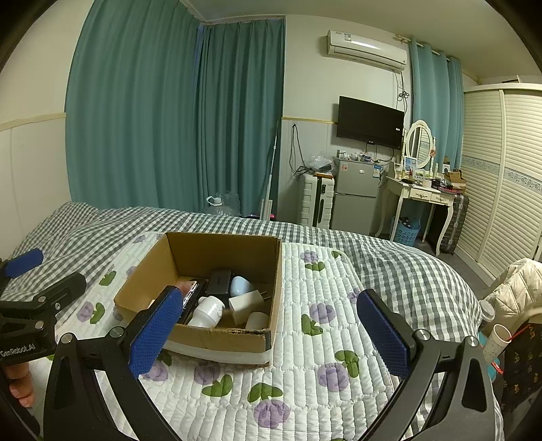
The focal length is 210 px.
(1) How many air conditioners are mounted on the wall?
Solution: There is one air conditioner on the wall.
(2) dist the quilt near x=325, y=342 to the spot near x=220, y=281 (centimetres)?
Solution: approx. 20.4 centimetres
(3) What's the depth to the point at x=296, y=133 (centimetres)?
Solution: approx. 193.6 centimetres
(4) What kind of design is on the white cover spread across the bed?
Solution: It has purple flowers with green leaves on a white quilted background.
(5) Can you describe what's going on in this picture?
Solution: Black gripper jaws with blue pads frame a bedroom view, where an open cardboard box of small white and dark items sits on a flowery bed cover, with teal curtains, a television and a dressing table behind it.
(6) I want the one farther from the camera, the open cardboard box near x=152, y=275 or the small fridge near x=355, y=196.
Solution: the small fridge
